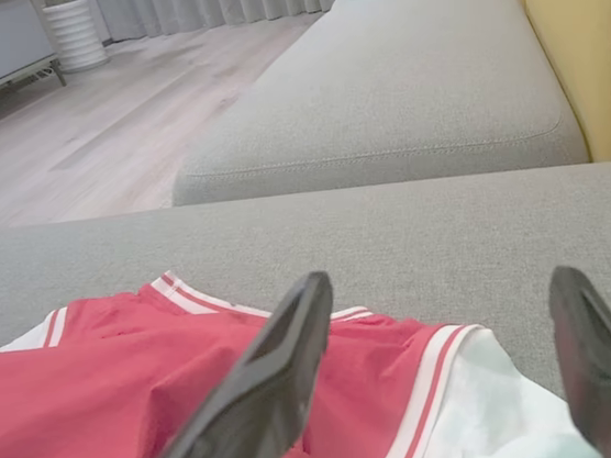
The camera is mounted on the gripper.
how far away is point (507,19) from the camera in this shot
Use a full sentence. The distance between the lens and point (507,19) is 1.069 m.
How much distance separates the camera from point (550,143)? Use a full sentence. The estimated depth of point (550,143) from the camera is 0.629 m.
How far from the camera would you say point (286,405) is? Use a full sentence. The distance between the lens and point (286,405) is 0.084 m.
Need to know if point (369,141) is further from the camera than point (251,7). no
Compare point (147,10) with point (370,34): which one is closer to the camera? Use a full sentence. In the comparison between point (147,10) and point (370,34), the closer to the camera is point (370,34).
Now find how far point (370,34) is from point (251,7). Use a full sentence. A string stretched from point (251,7) to point (370,34) would measure 3.074 m.
